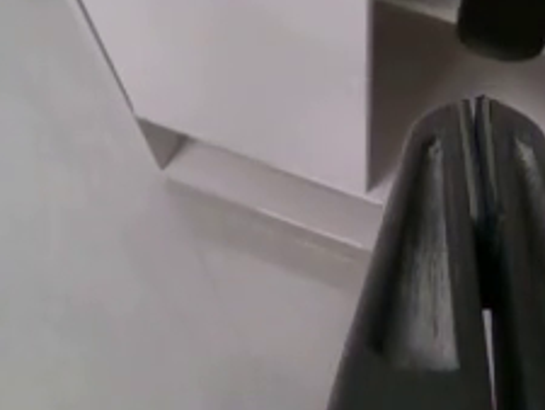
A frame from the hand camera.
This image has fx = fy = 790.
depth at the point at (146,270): 98.9 cm
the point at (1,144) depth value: 109.2 cm
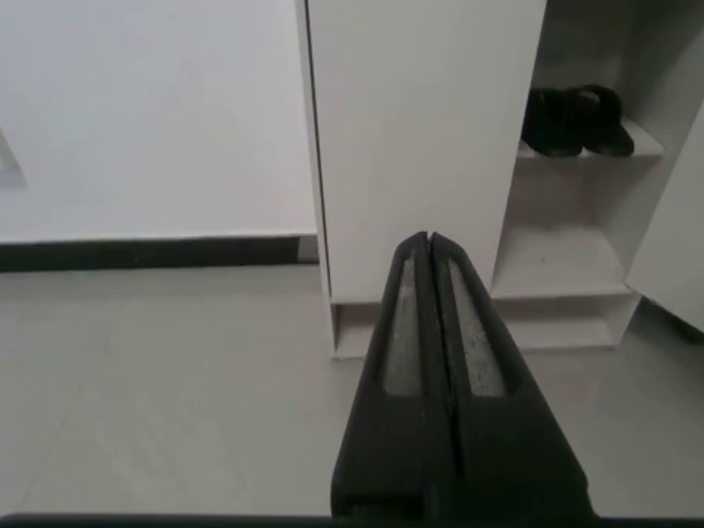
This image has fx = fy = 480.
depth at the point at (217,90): 84.4 cm
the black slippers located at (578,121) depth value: 73.3 cm
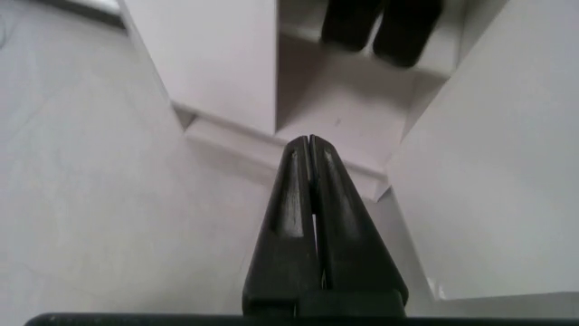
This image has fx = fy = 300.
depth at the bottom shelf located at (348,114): 72.4 cm
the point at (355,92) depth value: 74.3 cm
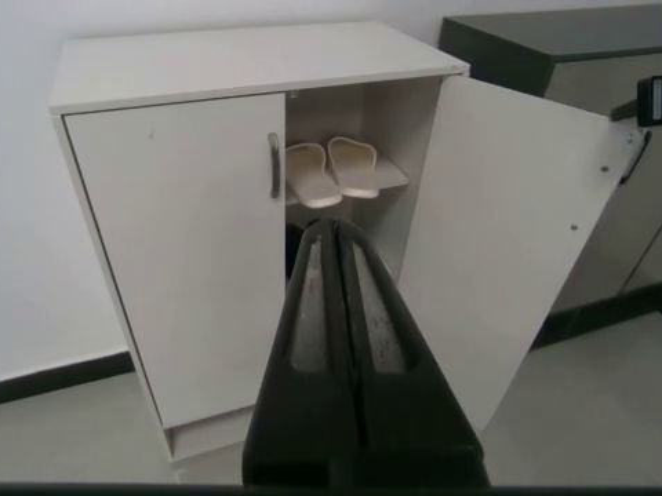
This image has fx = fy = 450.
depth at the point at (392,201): 87.7 cm
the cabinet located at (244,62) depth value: 59.0 cm
